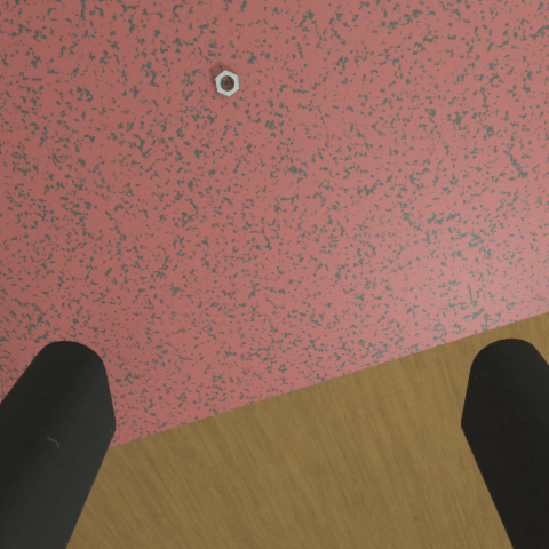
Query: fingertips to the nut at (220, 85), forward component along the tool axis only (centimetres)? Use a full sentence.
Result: To be level with the nut at (220, 85), the gripper must still advance 25.5 centimetres.
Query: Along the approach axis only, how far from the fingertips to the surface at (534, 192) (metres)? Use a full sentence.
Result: In the pointing direction, the distance still to close between the jaws and the surface at (534, 192) is 0.259 metres.
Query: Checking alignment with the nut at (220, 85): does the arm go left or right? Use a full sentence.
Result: In the photo, the nut at (220, 85) is found to the left of the gripper.
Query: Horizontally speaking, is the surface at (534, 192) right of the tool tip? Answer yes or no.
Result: Yes
